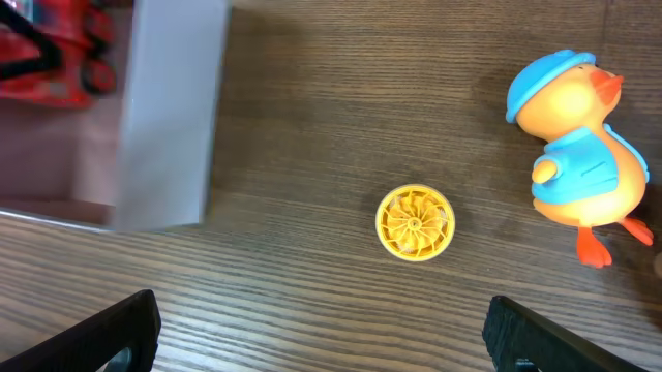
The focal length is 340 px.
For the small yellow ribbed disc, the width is 5 centimetres.
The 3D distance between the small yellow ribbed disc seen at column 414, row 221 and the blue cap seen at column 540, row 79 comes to 11 centimetres.
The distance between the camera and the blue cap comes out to 19 centimetres.
